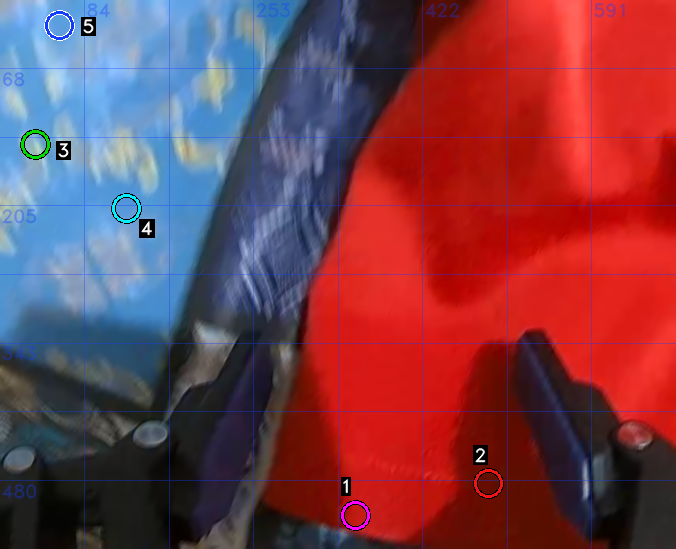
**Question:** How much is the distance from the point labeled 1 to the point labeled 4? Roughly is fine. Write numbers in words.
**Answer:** Ninety-eight millimetres

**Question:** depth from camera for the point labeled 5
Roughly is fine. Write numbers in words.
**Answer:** One hundred fourteen millimetres

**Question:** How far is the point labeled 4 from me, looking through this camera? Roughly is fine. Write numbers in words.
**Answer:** One hundred twenty millimetres

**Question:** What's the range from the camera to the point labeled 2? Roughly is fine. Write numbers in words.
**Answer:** One hundred eight millimetres

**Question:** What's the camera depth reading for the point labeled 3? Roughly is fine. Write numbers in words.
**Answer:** One hundred twelve millimetres

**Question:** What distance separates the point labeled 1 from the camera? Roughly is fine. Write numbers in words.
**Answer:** One hundred nine millimetres

